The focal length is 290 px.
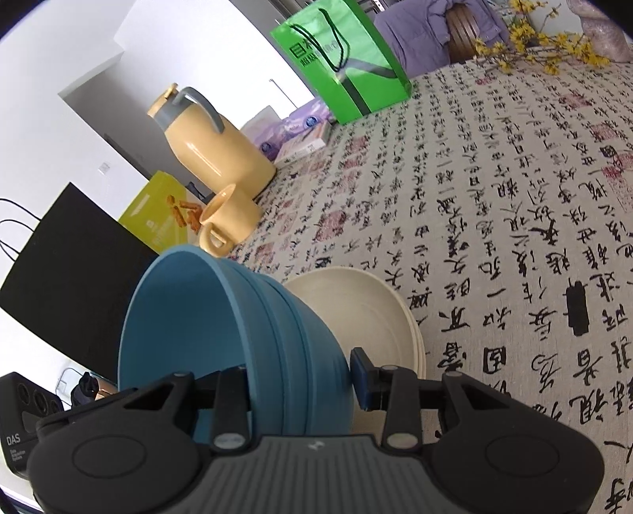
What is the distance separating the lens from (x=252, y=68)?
7.316 feet

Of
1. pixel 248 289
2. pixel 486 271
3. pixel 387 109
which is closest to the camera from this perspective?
pixel 248 289

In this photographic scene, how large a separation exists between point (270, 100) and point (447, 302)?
3046 mm

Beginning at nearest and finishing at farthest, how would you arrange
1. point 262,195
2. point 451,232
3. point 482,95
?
point 451,232, point 482,95, point 262,195

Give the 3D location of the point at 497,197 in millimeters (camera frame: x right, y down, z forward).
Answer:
(175, -86, 238)

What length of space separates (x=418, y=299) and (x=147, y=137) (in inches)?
168.07

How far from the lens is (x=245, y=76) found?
231.9 cm

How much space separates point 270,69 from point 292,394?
3.035 metres

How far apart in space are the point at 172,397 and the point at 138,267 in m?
0.495

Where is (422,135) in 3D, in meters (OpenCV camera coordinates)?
(0.155, -0.222, 0.374)

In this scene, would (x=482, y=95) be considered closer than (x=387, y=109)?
Yes

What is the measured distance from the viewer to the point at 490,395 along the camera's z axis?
69 millimetres

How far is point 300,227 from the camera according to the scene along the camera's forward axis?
41.9cm

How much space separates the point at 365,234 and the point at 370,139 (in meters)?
0.240

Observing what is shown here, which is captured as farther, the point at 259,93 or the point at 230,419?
the point at 259,93

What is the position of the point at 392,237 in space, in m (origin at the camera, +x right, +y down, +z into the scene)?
(0.078, -0.050, 0.296)

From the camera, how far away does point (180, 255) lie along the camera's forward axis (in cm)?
13.8

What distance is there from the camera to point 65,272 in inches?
13.84

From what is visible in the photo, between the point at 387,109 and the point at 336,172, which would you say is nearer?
the point at 336,172

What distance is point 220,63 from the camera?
2.196m

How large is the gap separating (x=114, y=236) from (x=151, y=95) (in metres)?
3.463

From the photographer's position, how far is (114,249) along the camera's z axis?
43.1cm

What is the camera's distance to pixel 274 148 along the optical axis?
0.670 meters
